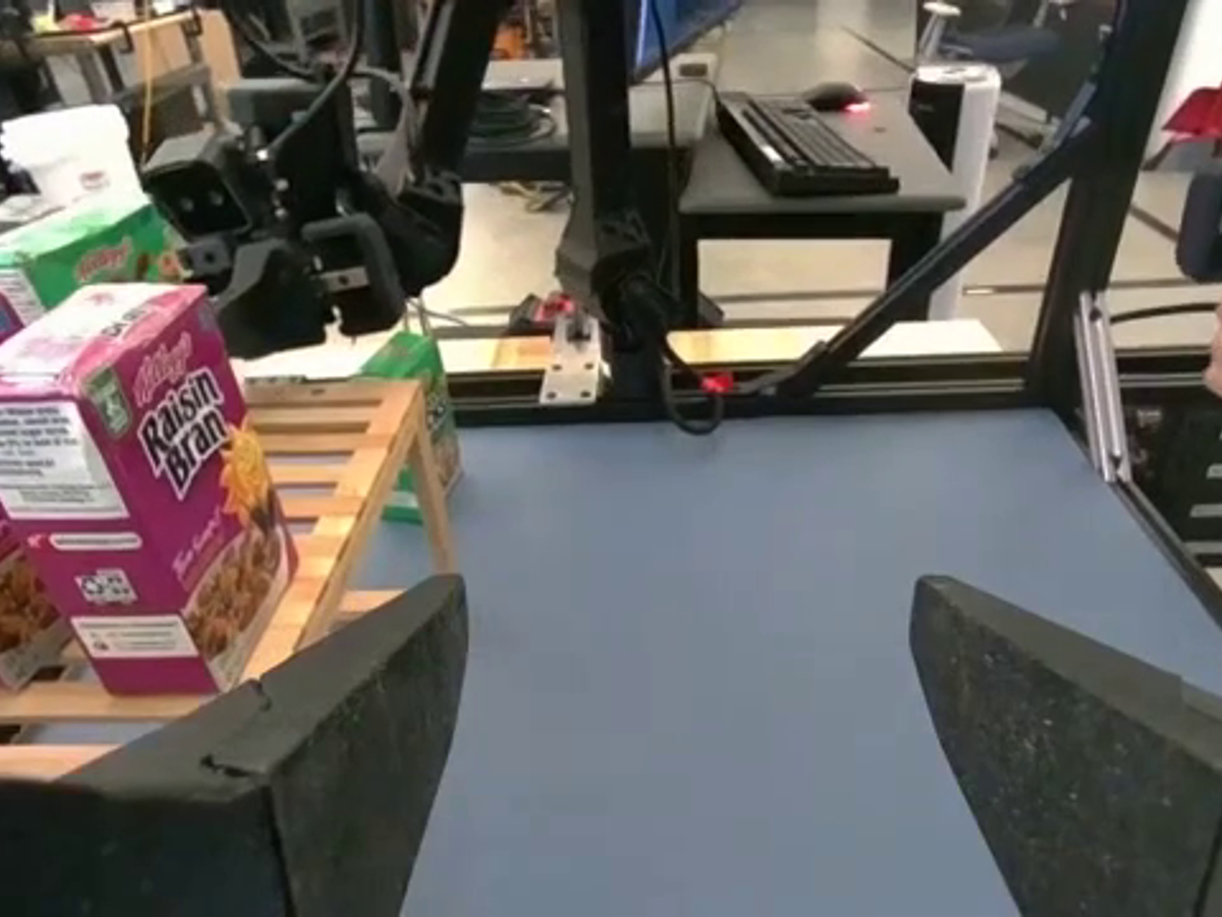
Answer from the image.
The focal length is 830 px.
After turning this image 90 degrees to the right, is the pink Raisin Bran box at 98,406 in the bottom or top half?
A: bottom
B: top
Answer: B: top
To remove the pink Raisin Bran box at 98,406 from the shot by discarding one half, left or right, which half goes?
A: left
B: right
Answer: A: left
